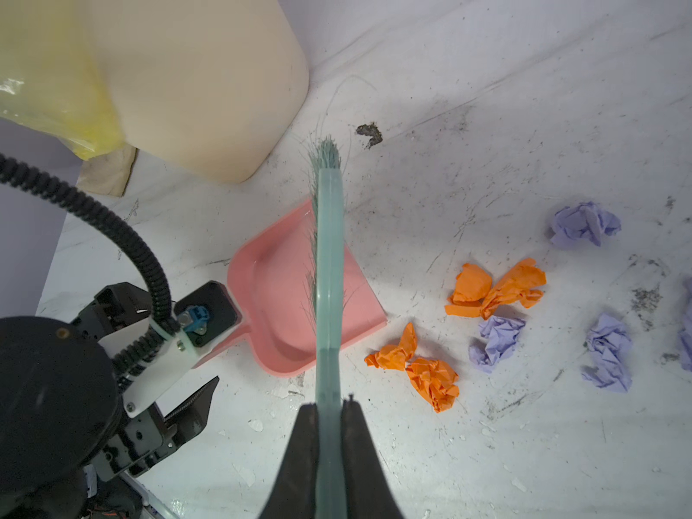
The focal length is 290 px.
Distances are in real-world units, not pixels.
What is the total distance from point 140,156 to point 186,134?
0.246 metres

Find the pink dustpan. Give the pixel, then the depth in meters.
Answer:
(277, 293), 0.318 meters

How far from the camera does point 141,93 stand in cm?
21.2

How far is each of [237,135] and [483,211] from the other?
0.837ft

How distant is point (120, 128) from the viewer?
22.1cm

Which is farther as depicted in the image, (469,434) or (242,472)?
(242,472)

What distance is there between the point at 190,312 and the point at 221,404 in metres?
0.184

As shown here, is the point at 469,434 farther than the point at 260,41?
No

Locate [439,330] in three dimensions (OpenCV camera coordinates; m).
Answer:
(0.080, 0.057, 0.262)

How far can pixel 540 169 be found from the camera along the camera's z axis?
0.831 feet

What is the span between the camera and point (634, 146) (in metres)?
0.235

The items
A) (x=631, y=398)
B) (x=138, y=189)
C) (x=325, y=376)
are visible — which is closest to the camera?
(x=325, y=376)

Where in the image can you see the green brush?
(328, 269)

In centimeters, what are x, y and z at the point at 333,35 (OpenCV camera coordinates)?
(-1.6, -25.1, 34.2)

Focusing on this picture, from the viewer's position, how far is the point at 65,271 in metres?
0.457

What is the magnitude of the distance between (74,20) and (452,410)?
36.3 centimetres

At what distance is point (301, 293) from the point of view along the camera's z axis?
0.308m

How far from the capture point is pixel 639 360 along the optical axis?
218 mm

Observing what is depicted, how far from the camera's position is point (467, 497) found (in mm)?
238
